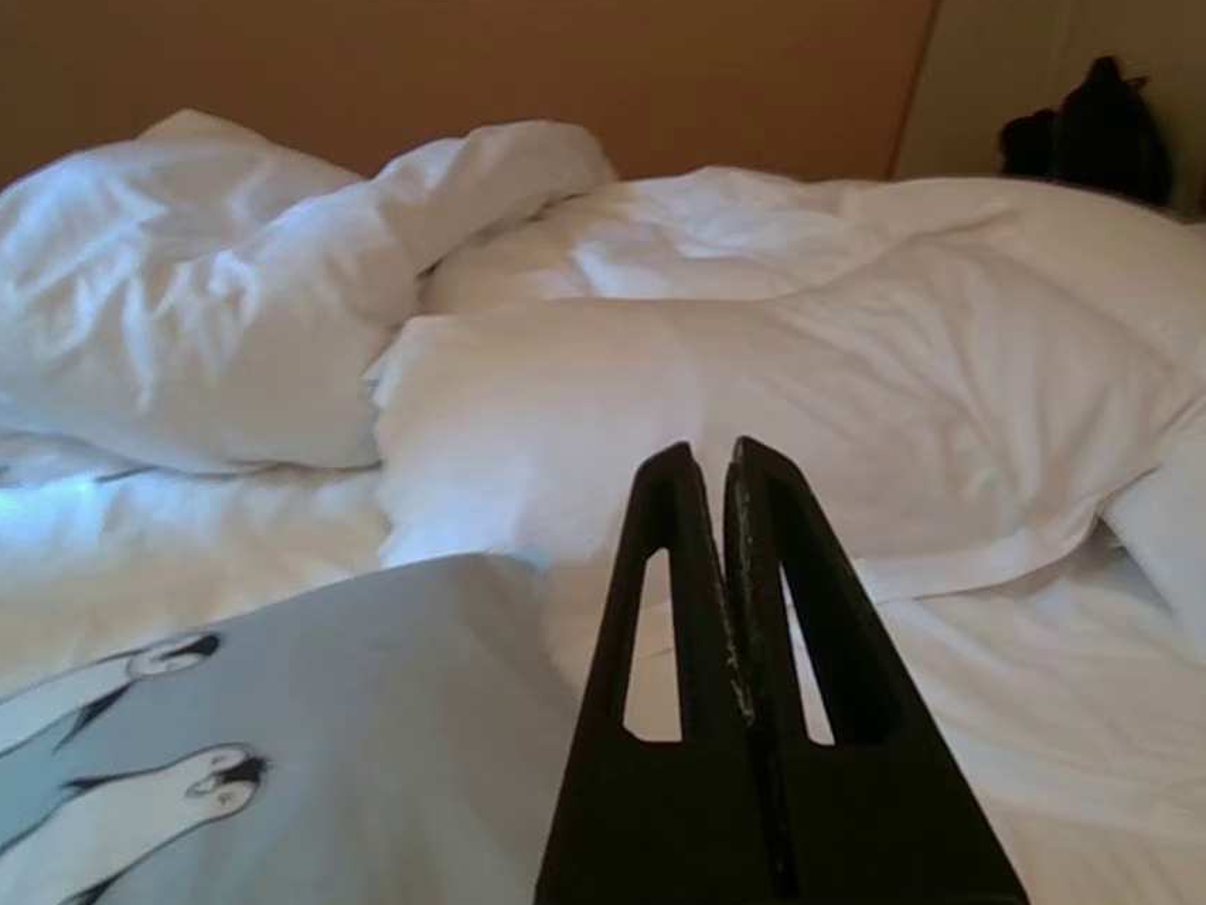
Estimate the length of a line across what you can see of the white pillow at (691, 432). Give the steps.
Physical span ≈ 69.8 cm
Edges: (382, 453), (1193, 398)
Span in pixels = sqrt((1193 - 382)^2 + (453 - 398)^2) = 813 px
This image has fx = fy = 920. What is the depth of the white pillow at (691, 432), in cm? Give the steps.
Depth = focal length * physical span / span in pixels = 920 * 69.8 / 813 = 79.0 cm
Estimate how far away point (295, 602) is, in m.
0.481
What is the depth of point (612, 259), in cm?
112.1
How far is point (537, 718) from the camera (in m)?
0.433
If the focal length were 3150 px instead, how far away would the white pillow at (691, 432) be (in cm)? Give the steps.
Depth = focal length * physical span / span in pixels = 3150 * 69.8 / 813 = 270.4 cm
